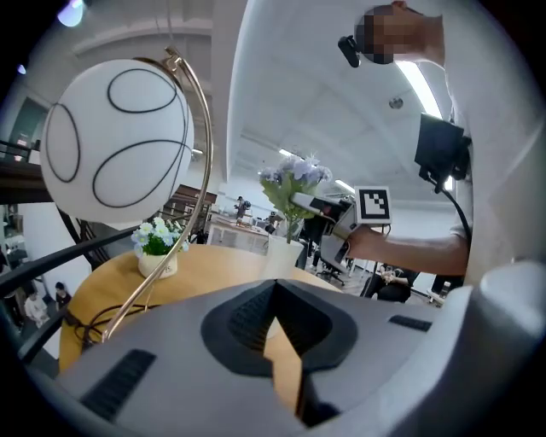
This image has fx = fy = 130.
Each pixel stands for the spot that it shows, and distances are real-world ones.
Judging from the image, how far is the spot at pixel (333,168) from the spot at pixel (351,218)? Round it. about 4.8 m
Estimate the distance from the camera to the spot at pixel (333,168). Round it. about 4.2 m
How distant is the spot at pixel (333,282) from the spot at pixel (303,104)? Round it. about 3.7 m
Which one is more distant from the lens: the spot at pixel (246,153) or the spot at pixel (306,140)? the spot at pixel (246,153)
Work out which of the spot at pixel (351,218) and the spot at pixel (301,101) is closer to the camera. the spot at pixel (351,218)
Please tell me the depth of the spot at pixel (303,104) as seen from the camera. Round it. about 2.1 m
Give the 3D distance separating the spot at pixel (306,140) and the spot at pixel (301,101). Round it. about 1.2 m
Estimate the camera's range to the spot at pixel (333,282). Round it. about 2.4 m
